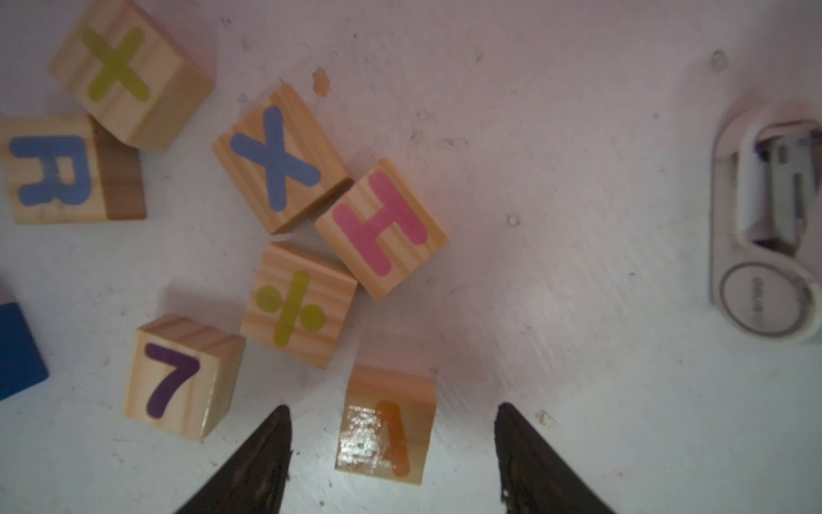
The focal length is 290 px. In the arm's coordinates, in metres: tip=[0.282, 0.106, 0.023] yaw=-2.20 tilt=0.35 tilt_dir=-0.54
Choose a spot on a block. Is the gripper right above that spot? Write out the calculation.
Block: at (118, 65)
Where the gripper would land: (400, 420)
Error right in the picture ≈ -0.083 m
Error up in the picture ≈ 0.102 m
Picture right, in the arm's axes = (cos(yaw), sin(yaw)) = (cos(-2.20), sin(-2.20)) = (-0.589, -0.808)
Picture up, in the arm's axes = (-sin(yaw), cos(yaw)) = (0.808, -0.589)
Move = error right × picture right + error up × picture up = -0.083 × (-0.589, -0.808) + 0.102 × (0.808, -0.589) = (0.131, 0.007) m
Goal = tip + move = (0.282, 0.106) + (0.131, 0.007) = (0.413, 0.113) m
Length of the move = √(0.131² + 0.007²) = 0.131 m
Lined up (within 0.02 m)? 0.131 ≥ 0.02, so no
